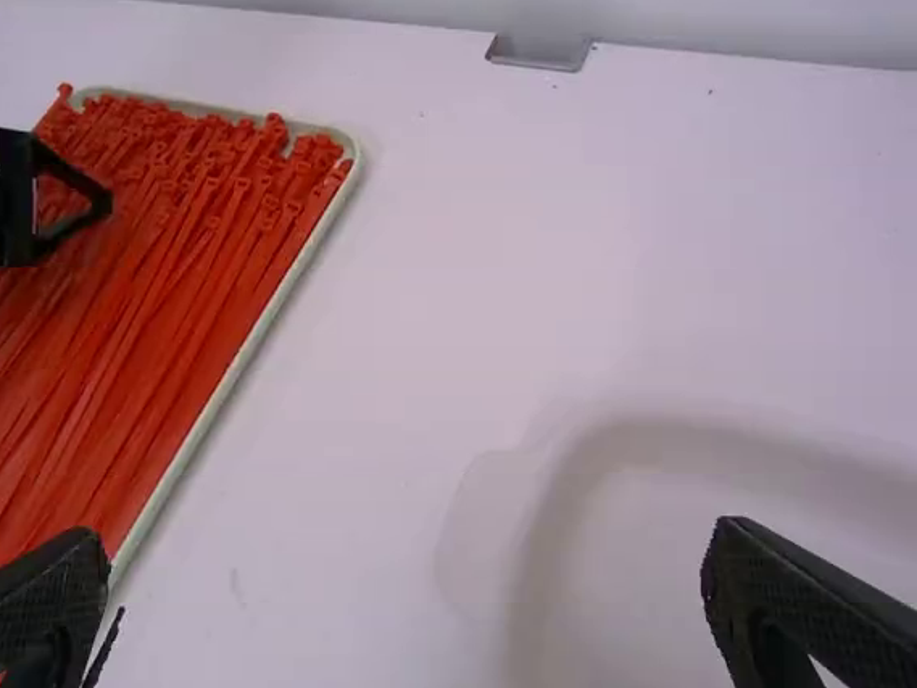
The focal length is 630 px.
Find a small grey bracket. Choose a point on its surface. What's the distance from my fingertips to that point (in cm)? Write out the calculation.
Where the fingertips would meet: pixel (407, 558), depth ~ 9.5 cm
Small grey bracket: pixel (510, 49), depth ~ 42.4 cm
Forward = object depth - fingertip depth = 42.4 - 9.5 = 32.9 cm
Right of the fingertips ~ 7.1 cm
Down from the fingertips ~ -22.2 cm
Total distance = sqrt(forward**2 + right**2 + down**2) = sqrt(32.9**2 + 7.1**2 + (-22.2)**2) = 40.3 cm
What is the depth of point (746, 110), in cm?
35.3
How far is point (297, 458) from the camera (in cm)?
29.9
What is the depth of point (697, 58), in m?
0.38
